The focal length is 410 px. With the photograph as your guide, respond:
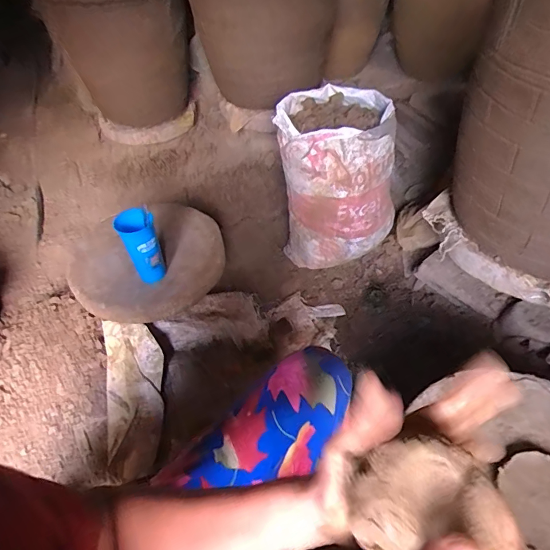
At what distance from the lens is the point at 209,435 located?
471 mm

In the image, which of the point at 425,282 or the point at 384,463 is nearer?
the point at 384,463

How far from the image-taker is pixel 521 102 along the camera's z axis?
58.3 centimetres

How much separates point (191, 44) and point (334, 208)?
981mm

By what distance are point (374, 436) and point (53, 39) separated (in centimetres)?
185.7

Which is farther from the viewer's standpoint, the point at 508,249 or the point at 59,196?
the point at 59,196

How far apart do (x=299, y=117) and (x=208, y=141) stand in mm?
638

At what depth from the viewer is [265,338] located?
3.302ft

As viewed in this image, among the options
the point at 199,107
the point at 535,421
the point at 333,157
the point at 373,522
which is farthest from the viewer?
the point at 199,107

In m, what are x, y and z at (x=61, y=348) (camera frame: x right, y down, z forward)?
(-0.493, 0.168, 0.940)

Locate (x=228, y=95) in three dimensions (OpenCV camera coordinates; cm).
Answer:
(-15.7, -60.2, 137.2)

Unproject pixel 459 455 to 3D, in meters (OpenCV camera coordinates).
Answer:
(0.098, 0.096, 0.216)

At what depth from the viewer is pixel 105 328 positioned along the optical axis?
907 mm

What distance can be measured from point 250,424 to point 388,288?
0.713 meters

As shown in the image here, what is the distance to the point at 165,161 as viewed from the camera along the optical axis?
149.4cm

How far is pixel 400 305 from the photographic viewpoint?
40.95 inches

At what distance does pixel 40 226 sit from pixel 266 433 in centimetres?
124.2

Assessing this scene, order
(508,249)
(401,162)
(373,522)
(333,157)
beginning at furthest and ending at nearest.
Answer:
(401,162) → (333,157) → (508,249) → (373,522)

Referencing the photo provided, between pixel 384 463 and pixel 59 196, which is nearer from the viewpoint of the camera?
pixel 384 463

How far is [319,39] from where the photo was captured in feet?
3.942

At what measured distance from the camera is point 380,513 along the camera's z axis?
20.0cm

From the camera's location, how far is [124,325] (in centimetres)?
89.4

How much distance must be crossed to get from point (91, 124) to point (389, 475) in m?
1.793
